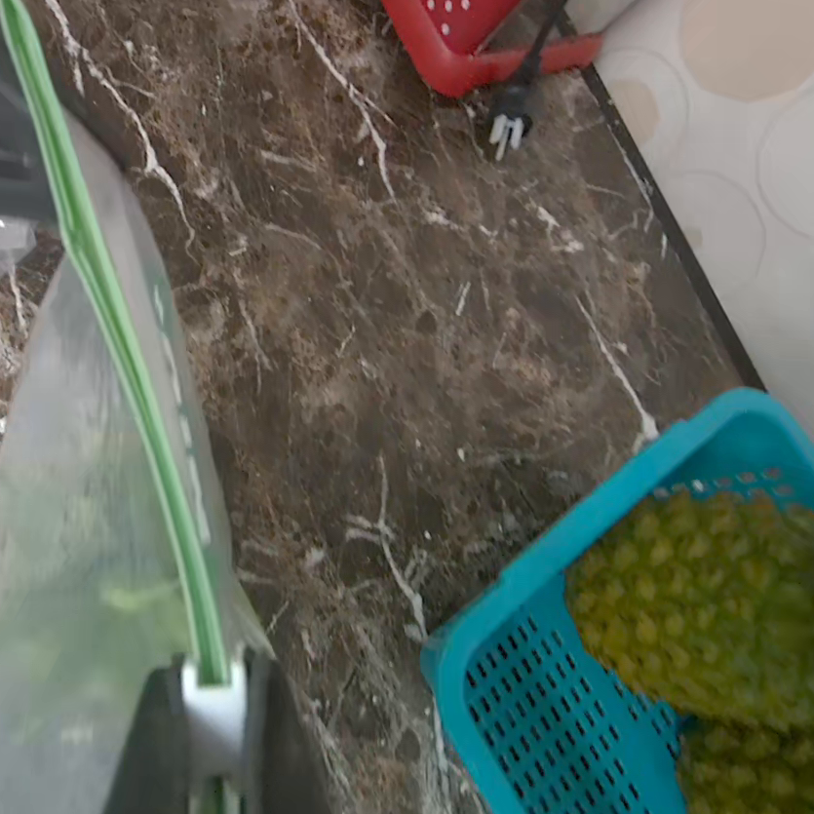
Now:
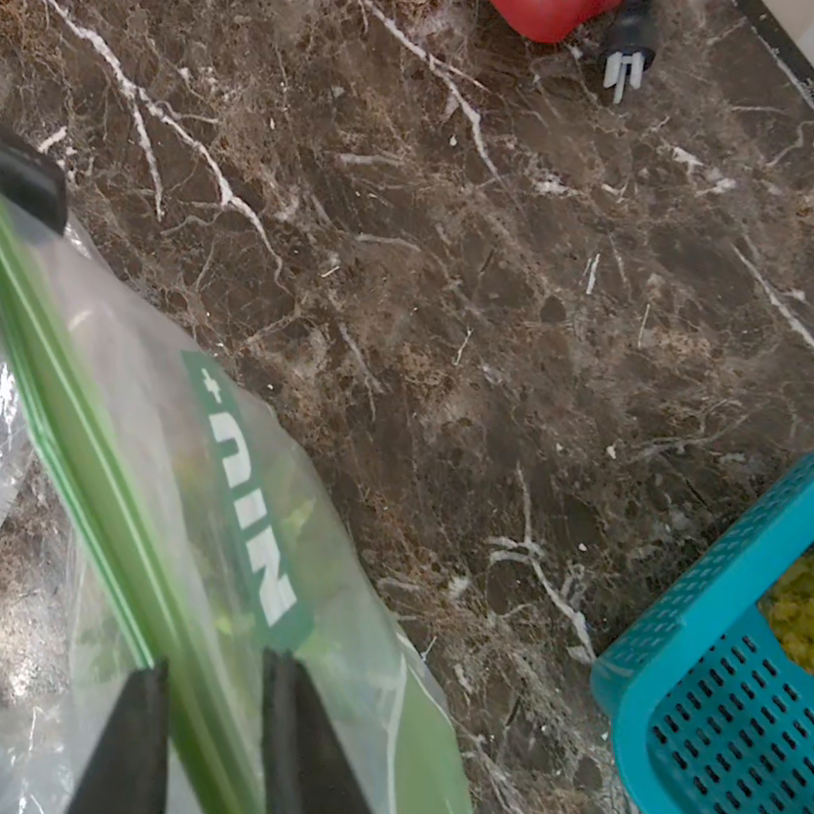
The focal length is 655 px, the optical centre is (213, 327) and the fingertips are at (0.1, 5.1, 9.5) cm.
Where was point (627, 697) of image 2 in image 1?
[445, 651]
